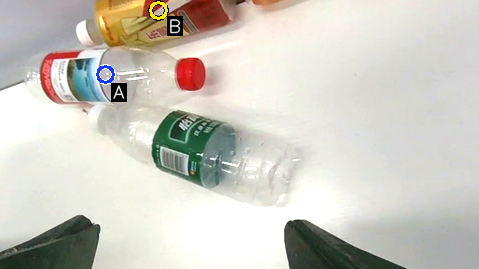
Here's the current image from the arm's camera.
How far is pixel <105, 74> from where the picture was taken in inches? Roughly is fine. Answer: 14 inches
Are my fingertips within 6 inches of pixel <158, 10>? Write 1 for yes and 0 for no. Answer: 0
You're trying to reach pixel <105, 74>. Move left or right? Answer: left
